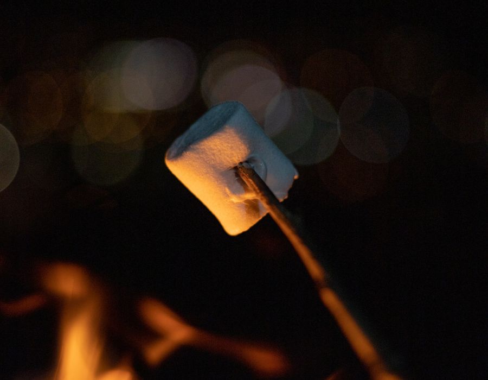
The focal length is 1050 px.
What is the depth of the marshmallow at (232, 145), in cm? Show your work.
Opposite edges: (191, 125), (267, 214)
Real size ≈ 3.5 cm
Size in pixels = √((267 − 191)² + (214 − 125)²) = 117 px
Distance from the camera = focal length × real size / size in pixels = 1050 × 3.5 / 117 = 31.4 cm
